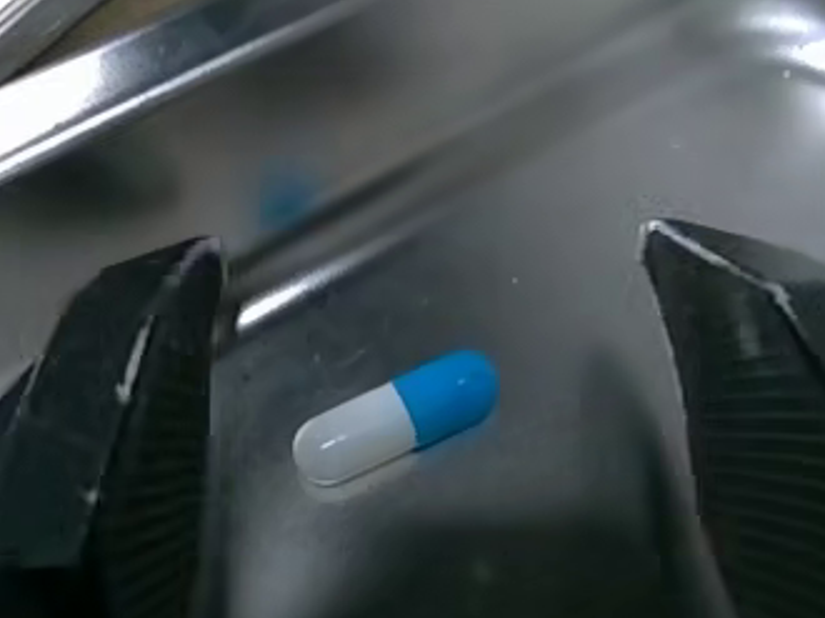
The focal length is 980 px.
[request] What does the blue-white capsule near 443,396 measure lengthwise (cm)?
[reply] 2.5 centimeters
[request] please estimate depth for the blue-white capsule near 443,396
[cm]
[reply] 11.0 centimeters
